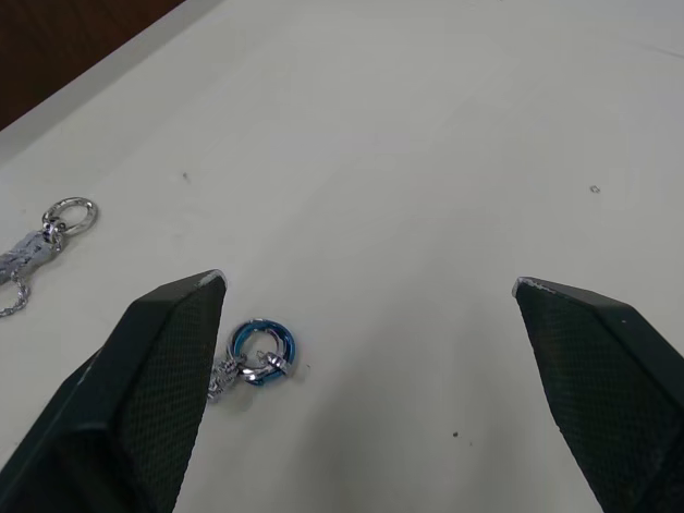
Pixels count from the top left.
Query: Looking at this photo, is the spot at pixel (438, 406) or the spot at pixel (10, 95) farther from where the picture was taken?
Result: The spot at pixel (10, 95).
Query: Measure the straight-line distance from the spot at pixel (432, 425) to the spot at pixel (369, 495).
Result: 1.0 in.
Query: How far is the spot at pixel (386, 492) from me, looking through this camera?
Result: 4.6 in.
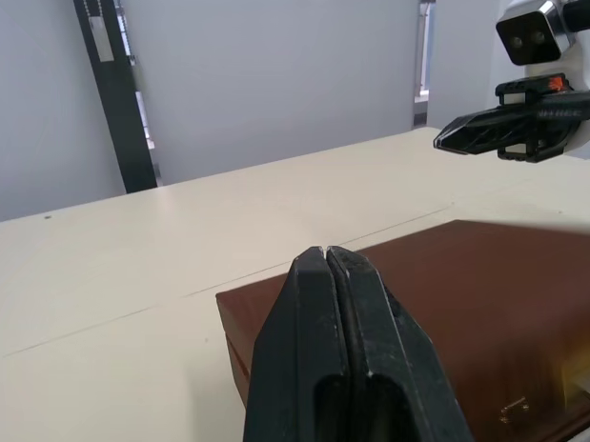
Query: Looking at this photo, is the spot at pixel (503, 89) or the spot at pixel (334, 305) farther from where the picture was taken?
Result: The spot at pixel (503, 89).
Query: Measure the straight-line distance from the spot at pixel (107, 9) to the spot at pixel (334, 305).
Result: 32.1 in.
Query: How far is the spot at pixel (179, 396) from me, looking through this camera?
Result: 10.8 in.
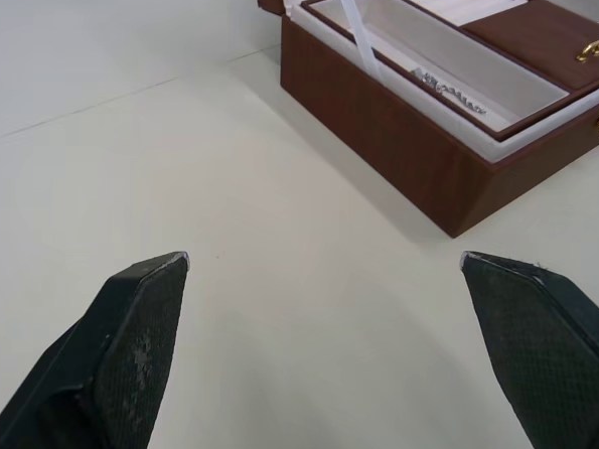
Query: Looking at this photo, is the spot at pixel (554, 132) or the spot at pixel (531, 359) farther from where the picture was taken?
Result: The spot at pixel (554, 132).
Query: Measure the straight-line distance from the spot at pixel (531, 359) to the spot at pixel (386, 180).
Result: 6.7 in.
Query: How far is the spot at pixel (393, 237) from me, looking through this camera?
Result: 8.3 in.
